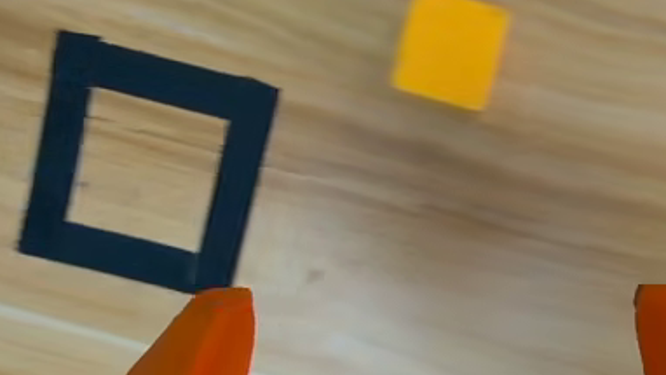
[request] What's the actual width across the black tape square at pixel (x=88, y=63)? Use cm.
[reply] around 10.0cm
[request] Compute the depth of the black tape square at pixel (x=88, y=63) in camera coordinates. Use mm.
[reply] around 303mm
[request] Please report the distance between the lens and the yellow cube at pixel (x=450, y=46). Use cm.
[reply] around 27.0cm
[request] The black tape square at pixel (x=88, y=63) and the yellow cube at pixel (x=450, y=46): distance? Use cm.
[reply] around 16.4cm
